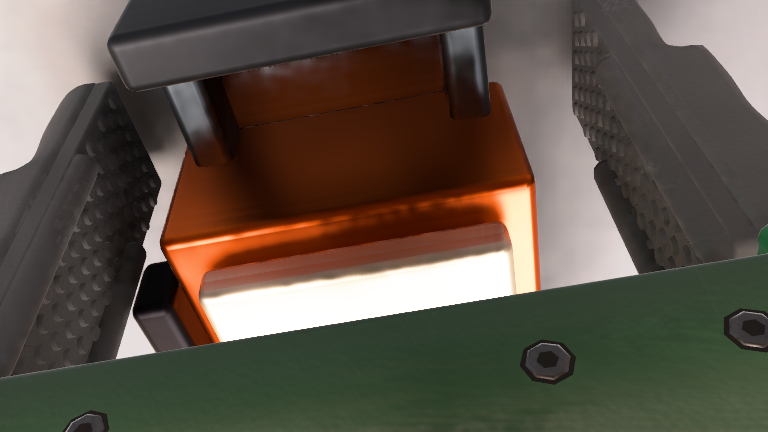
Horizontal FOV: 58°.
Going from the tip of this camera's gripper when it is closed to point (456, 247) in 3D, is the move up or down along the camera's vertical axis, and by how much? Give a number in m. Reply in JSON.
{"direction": "down", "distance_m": 0.032}

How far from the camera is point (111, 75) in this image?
15.4 cm

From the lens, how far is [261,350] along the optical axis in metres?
0.069

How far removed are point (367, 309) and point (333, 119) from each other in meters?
0.042

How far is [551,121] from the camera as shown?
168 millimetres

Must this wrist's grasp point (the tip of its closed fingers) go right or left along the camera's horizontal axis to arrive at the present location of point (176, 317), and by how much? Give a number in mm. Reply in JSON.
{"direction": "left", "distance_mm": 31}

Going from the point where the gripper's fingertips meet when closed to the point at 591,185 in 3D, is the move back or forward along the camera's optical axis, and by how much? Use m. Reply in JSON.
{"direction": "forward", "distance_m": 0.030}

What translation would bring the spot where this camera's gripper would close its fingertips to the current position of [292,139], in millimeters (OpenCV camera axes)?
(-11, 11, -10)

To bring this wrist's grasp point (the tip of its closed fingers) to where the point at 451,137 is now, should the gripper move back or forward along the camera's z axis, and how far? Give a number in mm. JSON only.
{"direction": "back", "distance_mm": 19}

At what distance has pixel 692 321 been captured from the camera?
0.204 feet

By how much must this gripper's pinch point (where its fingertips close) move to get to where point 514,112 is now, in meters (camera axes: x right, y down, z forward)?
(0.038, 0.002, 0.015)

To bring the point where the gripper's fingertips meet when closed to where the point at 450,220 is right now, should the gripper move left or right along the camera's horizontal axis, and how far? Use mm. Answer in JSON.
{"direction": "right", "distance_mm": 19}

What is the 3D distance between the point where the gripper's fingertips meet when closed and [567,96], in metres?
0.052

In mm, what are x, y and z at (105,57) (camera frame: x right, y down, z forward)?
(-60, -34, 151)

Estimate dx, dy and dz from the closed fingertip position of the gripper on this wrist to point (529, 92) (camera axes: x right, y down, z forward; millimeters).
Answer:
(41, -2, 11)

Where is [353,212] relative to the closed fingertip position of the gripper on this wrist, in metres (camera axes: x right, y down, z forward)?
(0.002, 0.026, -0.029)

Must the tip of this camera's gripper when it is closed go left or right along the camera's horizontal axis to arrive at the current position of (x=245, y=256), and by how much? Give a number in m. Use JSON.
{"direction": "left", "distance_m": 0.018}

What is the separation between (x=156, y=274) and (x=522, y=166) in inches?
2.80

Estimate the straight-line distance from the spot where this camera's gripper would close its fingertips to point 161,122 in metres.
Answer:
0.046
